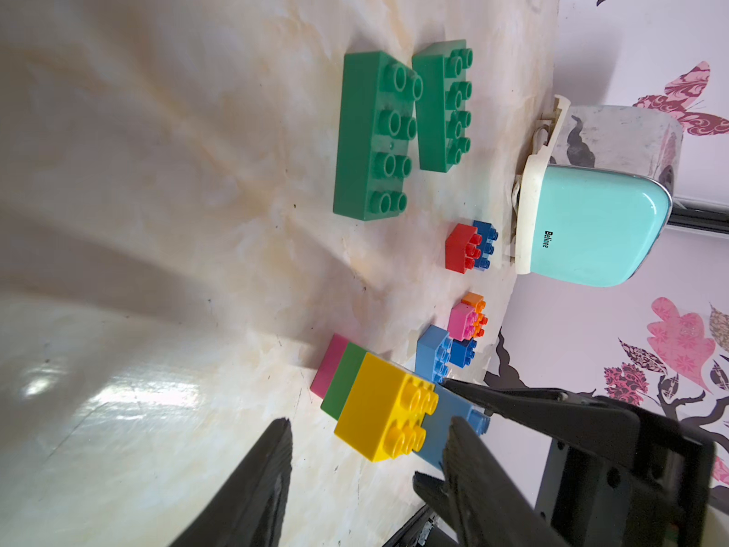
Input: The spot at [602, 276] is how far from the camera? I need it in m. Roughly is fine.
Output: 0.52m
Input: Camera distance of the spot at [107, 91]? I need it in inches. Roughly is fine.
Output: 3in
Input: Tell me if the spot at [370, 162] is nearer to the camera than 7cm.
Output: No
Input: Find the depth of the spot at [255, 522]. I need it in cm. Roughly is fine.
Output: 7cm
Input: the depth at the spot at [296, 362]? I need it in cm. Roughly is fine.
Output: 15cm
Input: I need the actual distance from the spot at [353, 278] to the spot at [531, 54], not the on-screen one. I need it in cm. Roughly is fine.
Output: 38cm
